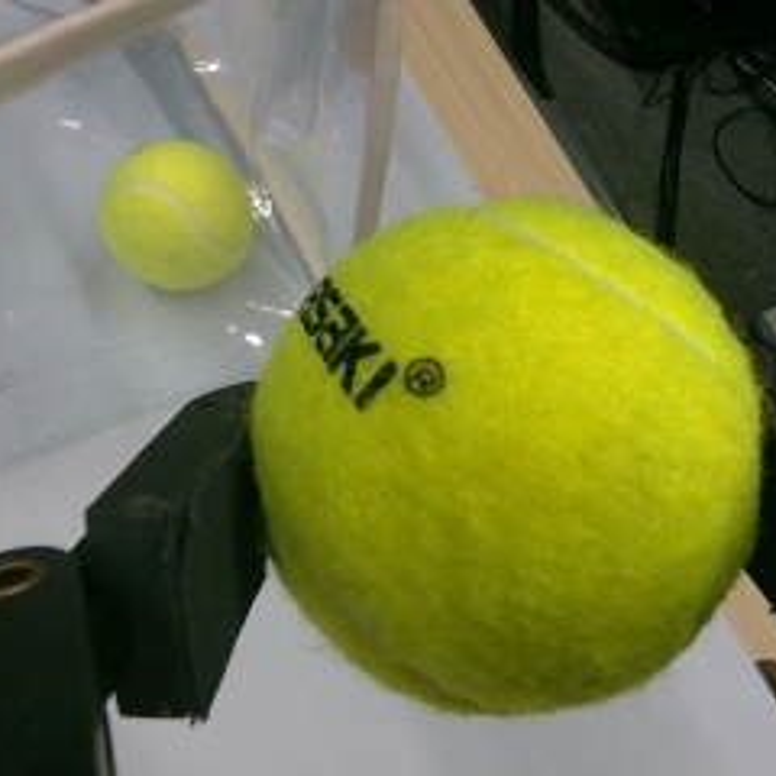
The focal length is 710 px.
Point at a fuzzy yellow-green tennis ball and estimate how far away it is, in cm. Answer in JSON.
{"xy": [509, 412], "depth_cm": 6.9}
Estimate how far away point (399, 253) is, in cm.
8.1
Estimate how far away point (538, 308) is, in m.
0.072
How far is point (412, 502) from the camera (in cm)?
7.2
